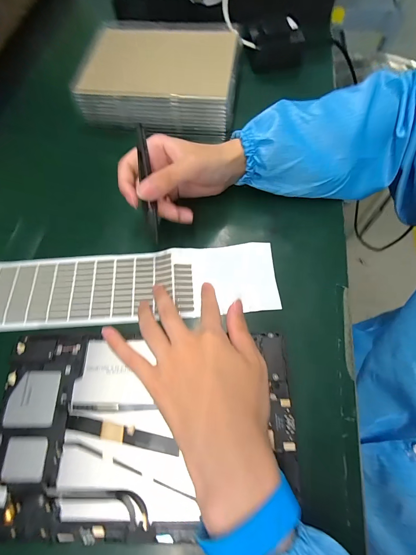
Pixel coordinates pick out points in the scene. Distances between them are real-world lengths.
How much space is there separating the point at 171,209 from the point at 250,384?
0.603 feet

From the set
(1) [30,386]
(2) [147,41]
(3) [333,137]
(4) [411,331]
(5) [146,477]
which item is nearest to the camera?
(5) [146,477]

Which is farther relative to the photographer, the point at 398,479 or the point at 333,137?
the point at 333,137

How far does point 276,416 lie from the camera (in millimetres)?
205

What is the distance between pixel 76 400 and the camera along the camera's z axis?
21.6 cm

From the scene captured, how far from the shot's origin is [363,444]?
27.9 cm

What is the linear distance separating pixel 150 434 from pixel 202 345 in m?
0.09

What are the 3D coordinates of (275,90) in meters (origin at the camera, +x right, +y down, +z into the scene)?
(0.111, -0.303, 0.480)

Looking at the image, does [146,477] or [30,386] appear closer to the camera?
[146,477]

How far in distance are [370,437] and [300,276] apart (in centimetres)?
19.0

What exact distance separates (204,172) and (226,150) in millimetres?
47

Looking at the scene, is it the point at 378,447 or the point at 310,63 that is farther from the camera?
the point at 310,63

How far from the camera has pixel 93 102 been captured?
38.9 centimetres

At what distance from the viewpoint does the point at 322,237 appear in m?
0.32

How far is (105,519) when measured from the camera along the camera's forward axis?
0.18 meters

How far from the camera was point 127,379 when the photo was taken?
223 mm

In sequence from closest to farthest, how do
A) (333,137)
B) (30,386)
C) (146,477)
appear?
(146,477)
(30,386)
(333,137)

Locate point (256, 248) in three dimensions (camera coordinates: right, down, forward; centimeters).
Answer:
(5.5, -3.0, 30.8)

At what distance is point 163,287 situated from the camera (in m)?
0.28

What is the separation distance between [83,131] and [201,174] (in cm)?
25.8

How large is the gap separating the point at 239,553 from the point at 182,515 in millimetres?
65

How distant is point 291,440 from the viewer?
0.20 metres

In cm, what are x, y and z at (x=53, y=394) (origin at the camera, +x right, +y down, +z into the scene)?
(-13.1, 10.1, 21.8)
